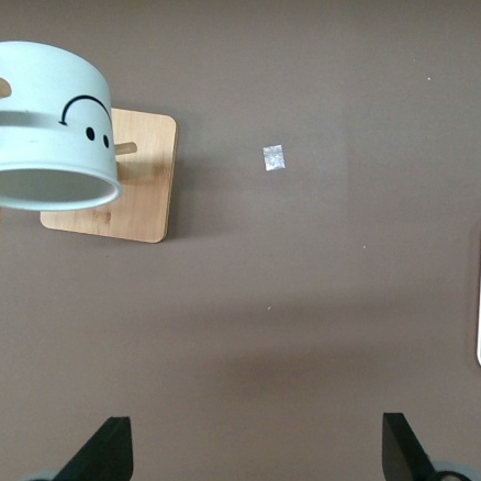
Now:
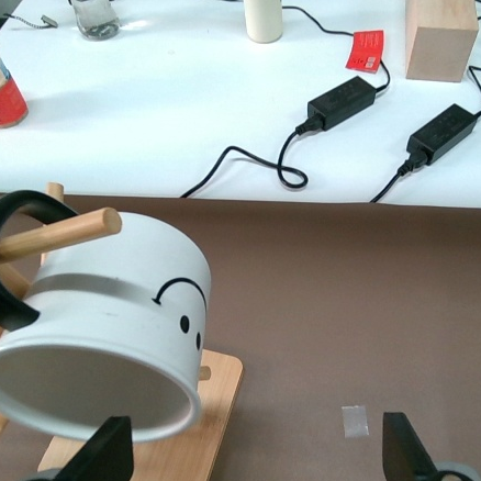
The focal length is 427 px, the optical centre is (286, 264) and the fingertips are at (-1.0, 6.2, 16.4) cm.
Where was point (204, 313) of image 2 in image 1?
[107, 115]
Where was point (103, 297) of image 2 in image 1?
[22, 128]
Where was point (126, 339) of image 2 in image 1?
[51, 157]
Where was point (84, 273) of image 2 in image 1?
[0, 111]
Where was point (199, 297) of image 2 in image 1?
[97, 106]
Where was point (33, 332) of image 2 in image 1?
out of view
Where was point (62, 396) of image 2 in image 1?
[30, 189]
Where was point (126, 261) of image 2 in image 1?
[28, 93]
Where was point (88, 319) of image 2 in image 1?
[19, 147]
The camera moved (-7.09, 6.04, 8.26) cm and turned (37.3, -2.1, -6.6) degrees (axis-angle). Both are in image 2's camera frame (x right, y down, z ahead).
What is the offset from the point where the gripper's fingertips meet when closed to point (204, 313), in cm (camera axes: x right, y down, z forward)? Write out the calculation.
Match in image 1: (107, 115)
Lens distortion: small
With the camera's turn undone = (107, 115) rotated by (-37.3, 2.1, 6.6) degrees = (130, 384)
Parallax in x = 130 - 204 = -74 px
Pixels from centre = 130 - 286 = -156 px
Depth = (focal length · move right - pixels from centre · move ahead) / parallax = (427 · (-7.09) - (-156) · 8.26) / (-74) = (-3027.43 - (-1288.56)) / (-74) = -1738.87 / (-74) = 23.5 cm
Right of the camera = (x - centre x) · depth / focal length = (204 - 286) · 23.5 / 427 = -4.5 cm
Down from the camera = (y - centre y) · depth / focal length = (313 - 264) · 23.5 / 427 = 2.7 cm
From the fingertips = (right, down, depth) - fingertips = (-4.5, 2.7, 23.5) - (-1.0, 6.2, 16.4) = (-3.5, -3.5, 7.1) cm
Between the fingers? no
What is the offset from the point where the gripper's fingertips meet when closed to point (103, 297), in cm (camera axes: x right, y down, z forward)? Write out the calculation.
Match in image 1: (22, 128)
Lens distortion: small
With the camera's turn undone = (22, 128) rotated by (-37.3, 2.1, 6.6) degrees = (46, 387)
Parallax in y = 387 - 297 = 90 px
Pixels from centre = 387 - 264 = 123 px
Depth = (focal length · move down - pixels from centre · move ahead) / parallax = (427 · 6.04 - 123 · 8.26) / 90 = (2579.08 - 1015.98) / 90 = 1563.1 / 90 = 17.4 cm
Right of the camera = (x - centre x) · depth / focal length = (103 - 286) · 17.4 / 427 = -7.5 cm
Down from the camera = (y - centre y) · depth / focal length = (297 - 264) · 17.4 / 427 = 1.3 cm
From the fingertips = (right, down, depth) - fingertips = (-7.5, 1.3, 17.4) - (-1.0, 6.2, 16.4) = (-6.5, -4.9, 1.0) cm
Between the fingers? no
